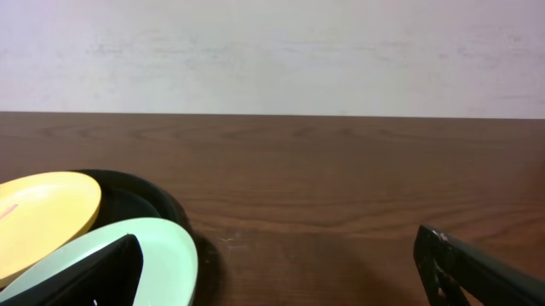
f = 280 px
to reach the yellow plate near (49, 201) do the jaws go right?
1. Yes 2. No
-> 2
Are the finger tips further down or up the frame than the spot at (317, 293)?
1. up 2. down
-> 1
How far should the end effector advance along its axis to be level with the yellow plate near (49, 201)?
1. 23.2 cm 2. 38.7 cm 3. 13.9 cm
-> 1
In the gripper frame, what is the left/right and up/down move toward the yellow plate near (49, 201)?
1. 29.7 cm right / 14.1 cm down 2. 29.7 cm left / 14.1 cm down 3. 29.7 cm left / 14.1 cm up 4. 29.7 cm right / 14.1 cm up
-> 2
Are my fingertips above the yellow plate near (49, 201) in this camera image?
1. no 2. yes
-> 1
